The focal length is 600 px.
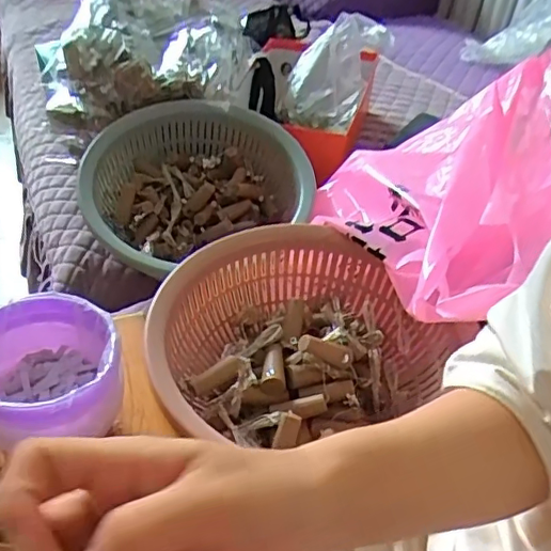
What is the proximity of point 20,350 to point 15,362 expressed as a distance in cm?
1.1

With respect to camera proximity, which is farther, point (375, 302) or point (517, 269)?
point (375, 302)

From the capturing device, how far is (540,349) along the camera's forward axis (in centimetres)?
31.1

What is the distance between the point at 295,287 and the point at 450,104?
622 millimetres

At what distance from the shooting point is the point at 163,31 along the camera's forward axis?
0.86m

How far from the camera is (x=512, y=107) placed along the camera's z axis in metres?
0.68

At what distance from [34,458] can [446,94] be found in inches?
42.85

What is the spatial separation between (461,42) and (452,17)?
206 mm

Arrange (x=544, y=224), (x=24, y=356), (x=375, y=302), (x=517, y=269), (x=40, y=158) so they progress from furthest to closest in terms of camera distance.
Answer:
1. (x=40, y=158)
2. (x=375, y=302)
3. (x=544, y=224)
4. (x=517, y=269)
5. (x=24, y=356)

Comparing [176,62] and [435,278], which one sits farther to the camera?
[176,62]

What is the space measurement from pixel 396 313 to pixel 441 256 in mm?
100

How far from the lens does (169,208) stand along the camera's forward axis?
781mm

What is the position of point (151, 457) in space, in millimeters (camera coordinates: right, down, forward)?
(-42, 61, 193)

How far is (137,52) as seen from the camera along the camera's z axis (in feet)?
2.65

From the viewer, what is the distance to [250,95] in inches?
37.10

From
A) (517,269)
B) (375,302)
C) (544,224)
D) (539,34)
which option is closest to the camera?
(517,269)

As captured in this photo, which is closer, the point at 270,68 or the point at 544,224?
the point at 544,224

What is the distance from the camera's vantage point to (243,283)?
0.62 m

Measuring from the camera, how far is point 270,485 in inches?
7.69

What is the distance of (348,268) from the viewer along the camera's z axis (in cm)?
62.3

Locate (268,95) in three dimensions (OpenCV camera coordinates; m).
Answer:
(-0.015, -0.277, 0.984)

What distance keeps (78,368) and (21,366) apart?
4.3 cm

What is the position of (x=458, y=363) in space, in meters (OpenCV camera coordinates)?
(0.107, 0.053, 0.365)
